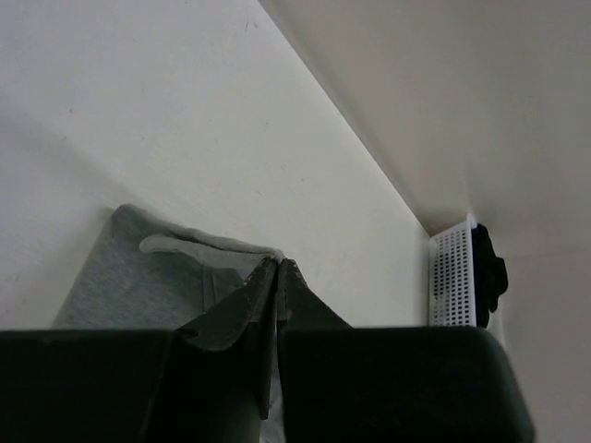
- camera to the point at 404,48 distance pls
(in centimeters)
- ~53.5 cm
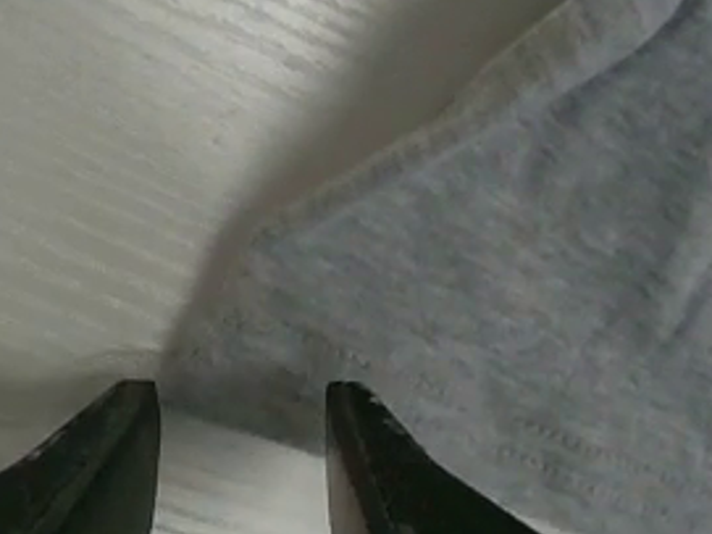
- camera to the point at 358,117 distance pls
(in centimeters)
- ~15.8 cm
